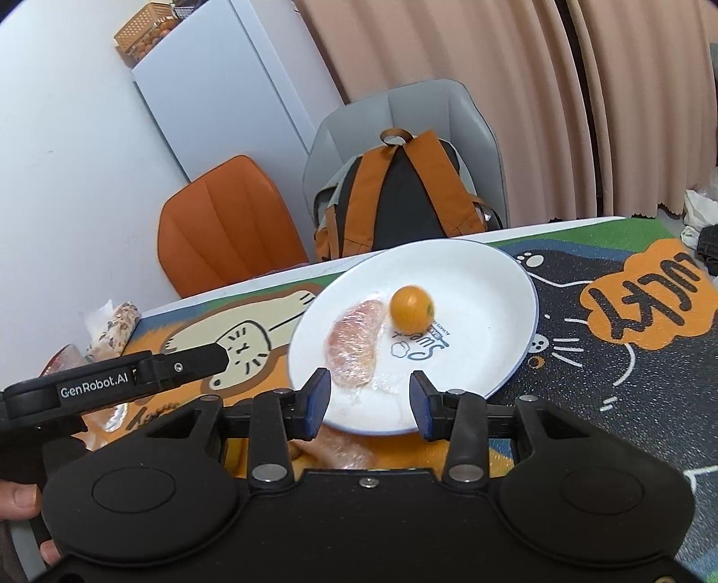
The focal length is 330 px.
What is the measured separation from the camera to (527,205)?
134.3cm

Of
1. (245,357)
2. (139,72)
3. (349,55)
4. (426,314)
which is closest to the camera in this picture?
(426,314)

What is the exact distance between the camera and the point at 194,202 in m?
0.966

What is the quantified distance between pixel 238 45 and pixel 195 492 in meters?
1.086

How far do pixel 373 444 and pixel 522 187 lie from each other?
1388 millimetres

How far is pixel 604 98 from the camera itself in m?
0.909

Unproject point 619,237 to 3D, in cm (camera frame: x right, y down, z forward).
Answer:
(26.1, -6.1, 27.3)

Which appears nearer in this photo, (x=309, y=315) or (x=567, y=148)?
(x=309, y=315)

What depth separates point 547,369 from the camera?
0.699ft

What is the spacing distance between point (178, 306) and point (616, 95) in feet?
5.277

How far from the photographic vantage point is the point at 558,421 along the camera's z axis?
74 mm

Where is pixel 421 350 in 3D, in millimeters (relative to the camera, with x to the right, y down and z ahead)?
(42, 45, 267)

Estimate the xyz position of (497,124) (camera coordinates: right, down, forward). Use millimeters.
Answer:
(517, -689, 1151)

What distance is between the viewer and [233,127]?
0.904m

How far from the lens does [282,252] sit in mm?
1011

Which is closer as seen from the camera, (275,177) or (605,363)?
(605,363)

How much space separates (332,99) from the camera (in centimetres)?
110.1

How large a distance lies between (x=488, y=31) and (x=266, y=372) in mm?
1325

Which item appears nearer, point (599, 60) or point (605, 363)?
point (605, 363)

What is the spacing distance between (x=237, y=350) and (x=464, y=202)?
436 mm

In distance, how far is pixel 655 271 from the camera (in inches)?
8.74

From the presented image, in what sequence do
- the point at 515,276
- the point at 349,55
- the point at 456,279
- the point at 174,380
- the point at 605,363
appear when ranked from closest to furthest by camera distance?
the point at 174,380 → the point at 605,363 → the point at 515,276 → the point at 456,279 → the point at 349,55

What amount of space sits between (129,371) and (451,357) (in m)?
0.216
